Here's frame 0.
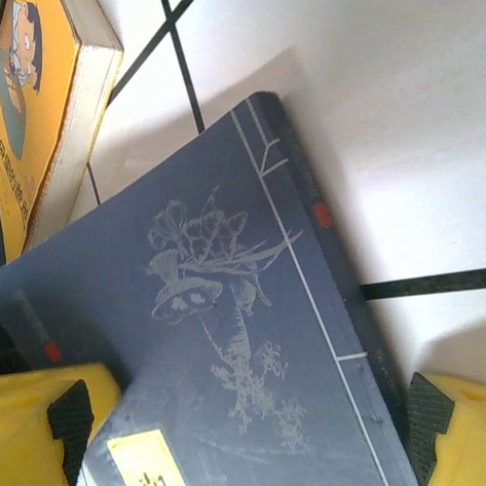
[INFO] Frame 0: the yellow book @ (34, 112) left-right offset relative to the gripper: 107 mm to the left
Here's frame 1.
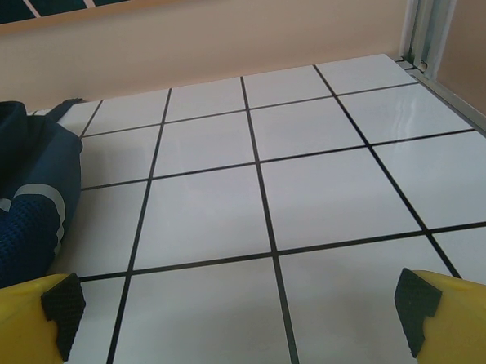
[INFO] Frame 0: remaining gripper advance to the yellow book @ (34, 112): 148 mm
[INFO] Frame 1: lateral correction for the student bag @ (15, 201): left
